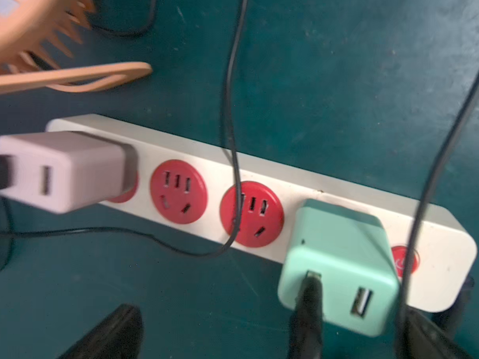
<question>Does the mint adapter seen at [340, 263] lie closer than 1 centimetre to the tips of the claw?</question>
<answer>no</answer>
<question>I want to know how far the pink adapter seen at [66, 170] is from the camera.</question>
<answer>The depth is 11.0 centimetres.</answer>
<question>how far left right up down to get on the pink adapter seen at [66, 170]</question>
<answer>Slide 8.4 centimetres left and 3.9 centimetres up.</answer>
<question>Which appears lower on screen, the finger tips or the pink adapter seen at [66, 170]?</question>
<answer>The finger tips are lower in the camera image.</answer>
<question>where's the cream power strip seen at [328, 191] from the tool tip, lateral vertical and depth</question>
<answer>3.0 centimetres right, 1.9 centimetres up and 5.4 centimetres forward in the hand's frame.</answer>
